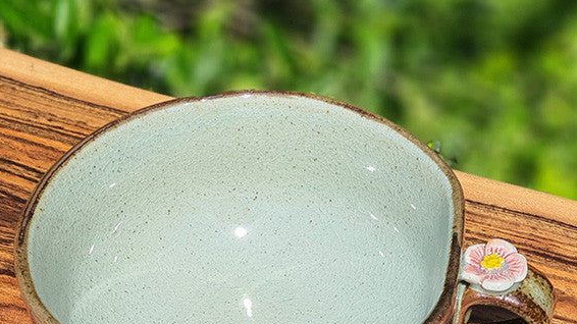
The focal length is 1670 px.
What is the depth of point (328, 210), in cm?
58.5
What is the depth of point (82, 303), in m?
0.549
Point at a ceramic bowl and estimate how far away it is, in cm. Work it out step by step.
Location: (245, 271)
Edges: (20, 279), (518, 283)
Size in the image = √((518 − 20)² + (283 − 279)²) = 498 px
Physical size ≈ 16.7 cm
Depth = focal length × physical size / size in the image = 1670 × 16.7 / 498 = 56.0 cm
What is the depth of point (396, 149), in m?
0.554
